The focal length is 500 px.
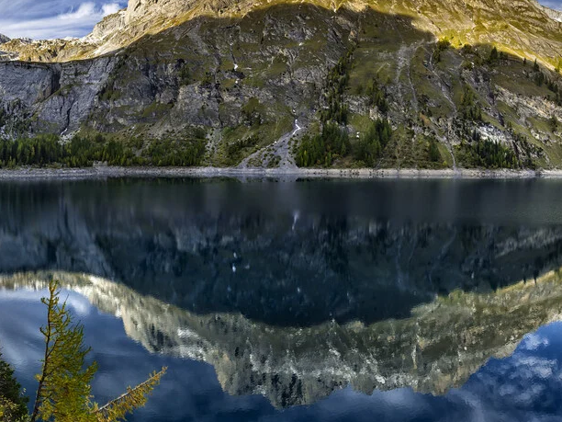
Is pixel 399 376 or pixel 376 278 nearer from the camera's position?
pixel 399 376

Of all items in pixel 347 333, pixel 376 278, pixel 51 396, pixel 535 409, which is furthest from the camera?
pixel 376 278

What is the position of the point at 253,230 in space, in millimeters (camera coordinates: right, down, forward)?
(-4213, 2964, 77473)

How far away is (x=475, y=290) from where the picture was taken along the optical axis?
48.2 m

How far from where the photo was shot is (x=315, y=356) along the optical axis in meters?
33.5

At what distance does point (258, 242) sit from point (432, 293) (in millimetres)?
27865

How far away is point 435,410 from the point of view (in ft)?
87.6

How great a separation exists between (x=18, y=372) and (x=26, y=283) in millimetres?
25085

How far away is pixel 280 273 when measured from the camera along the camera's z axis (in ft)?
177

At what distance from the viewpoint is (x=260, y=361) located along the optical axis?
32607mm

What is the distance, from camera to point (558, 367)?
3234 centimetres

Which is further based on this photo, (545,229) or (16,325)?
(545,229)

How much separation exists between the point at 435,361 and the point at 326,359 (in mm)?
7000

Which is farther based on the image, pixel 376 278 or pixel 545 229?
pixel 545 229

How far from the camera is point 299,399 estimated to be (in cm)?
2789

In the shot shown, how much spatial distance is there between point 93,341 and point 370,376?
1931cm

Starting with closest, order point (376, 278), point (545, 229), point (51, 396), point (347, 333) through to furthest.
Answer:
1. point (51, 396)
2. point (347, 333)
3. point (376, 278)
4. point (545, 229)

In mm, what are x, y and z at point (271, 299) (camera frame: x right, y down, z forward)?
(-883, 7947, 45613)

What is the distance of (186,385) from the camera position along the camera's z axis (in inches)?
1147

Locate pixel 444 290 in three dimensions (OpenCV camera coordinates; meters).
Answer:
(15.57, 7.56, 48.12)

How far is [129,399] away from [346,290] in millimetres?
33482

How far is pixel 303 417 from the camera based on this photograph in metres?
25.8

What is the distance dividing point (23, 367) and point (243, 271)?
89.8ft
